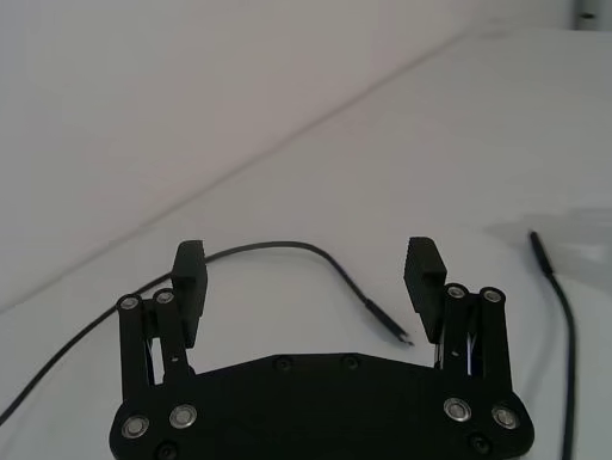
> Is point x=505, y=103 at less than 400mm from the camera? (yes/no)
no
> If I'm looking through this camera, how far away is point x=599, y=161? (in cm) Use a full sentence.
Point x=599, y=161 lies at roughly 42.4cm from the camera.
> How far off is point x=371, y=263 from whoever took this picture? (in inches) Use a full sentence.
The camera sees point x=371, y=263 at a depth of 14.0in.
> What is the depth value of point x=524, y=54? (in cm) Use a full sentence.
Measured from the camera, point x=524, y=54 is 68.4cm away.
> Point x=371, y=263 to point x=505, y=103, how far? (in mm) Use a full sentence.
A straight line from point x=371, y=263 to point x=505, y=103 would be 323mm long.
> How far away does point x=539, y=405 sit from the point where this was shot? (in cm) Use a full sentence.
The distance from the camera to point x=539, y=405 is 24.7cm.
